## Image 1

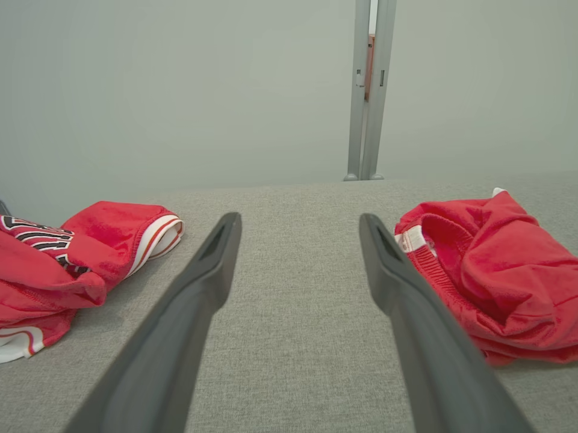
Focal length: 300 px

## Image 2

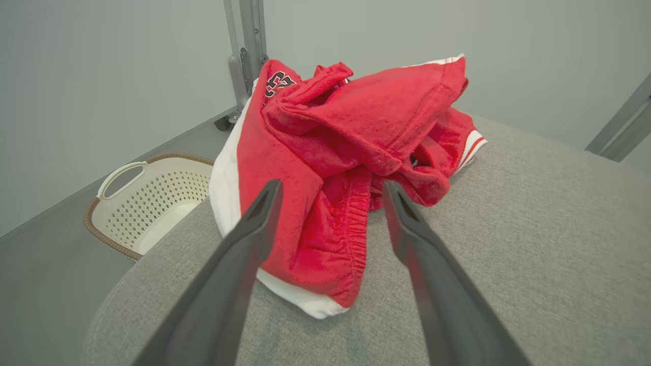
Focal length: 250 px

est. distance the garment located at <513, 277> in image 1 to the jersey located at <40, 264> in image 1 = 36.1 cm.
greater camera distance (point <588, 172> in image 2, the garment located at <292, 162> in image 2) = Point <588, 172> in image 2.
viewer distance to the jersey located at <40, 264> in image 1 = 24.0 cm.
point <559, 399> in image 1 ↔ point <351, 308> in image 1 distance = 15.0 cm.
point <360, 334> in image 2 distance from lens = 15.7 cm.
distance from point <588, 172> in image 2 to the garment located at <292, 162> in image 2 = 34.9 cm.
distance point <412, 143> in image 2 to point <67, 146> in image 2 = 71.6 cm.
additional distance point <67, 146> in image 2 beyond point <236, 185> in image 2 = 35.9 cm.
